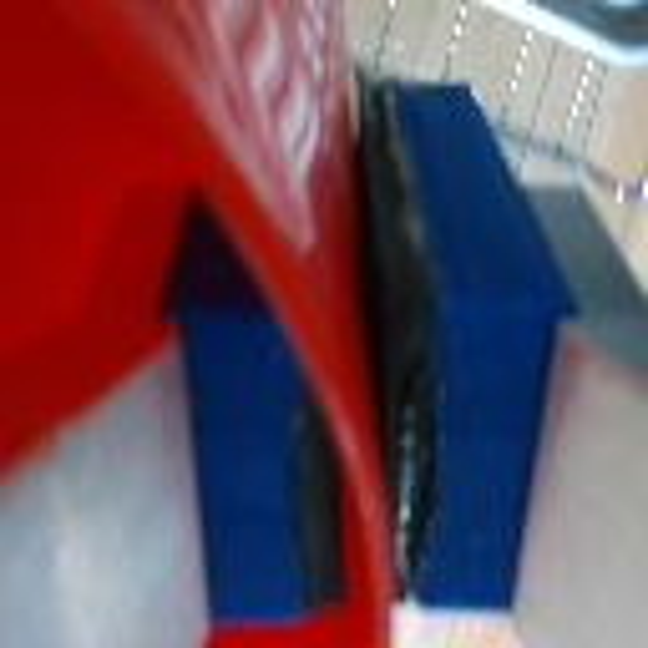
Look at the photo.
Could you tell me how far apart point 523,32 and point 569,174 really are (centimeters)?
6.0
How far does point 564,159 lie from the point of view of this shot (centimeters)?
31.3
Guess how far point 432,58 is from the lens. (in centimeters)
29.5
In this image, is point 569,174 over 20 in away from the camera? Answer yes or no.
no
